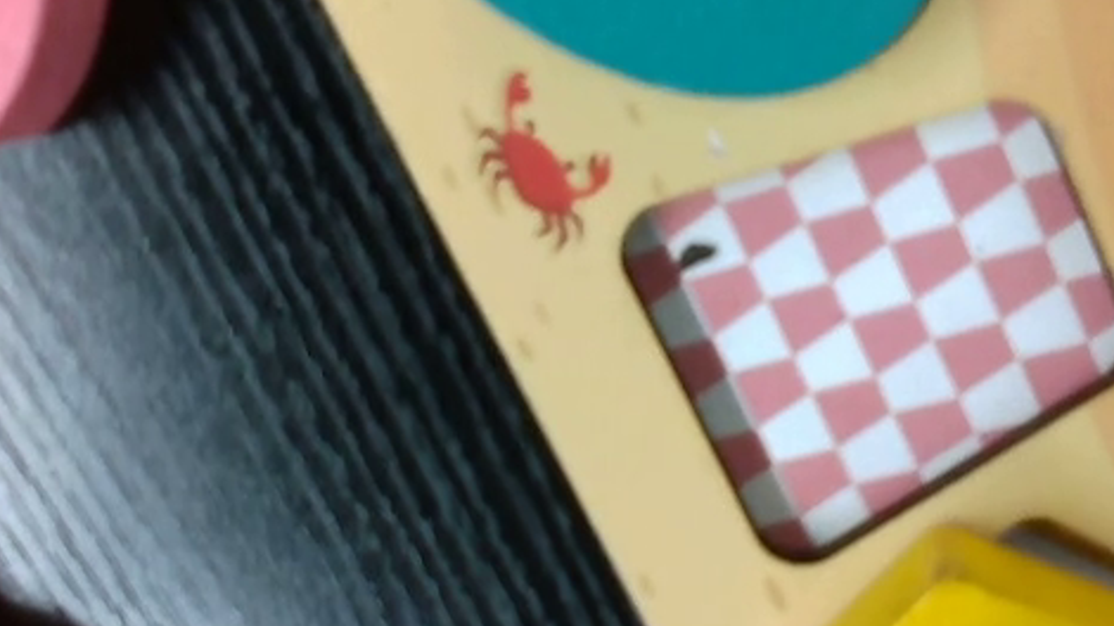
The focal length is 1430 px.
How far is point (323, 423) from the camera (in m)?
0.135
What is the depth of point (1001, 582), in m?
0.112
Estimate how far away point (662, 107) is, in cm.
11.3
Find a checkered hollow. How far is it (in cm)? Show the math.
Pixel: (894, 311)
Endpoints: (692, 404), (1078, 211)
Span in pixels = sqrt((1078 - 692)^2 + (404 - 211)^2) = 432 px
Physical span ≈ 3.3 cm
Distance from the camera = focal length * physical span / span in pixels = 1430 * 3.3 / 432 = 10.9 cm
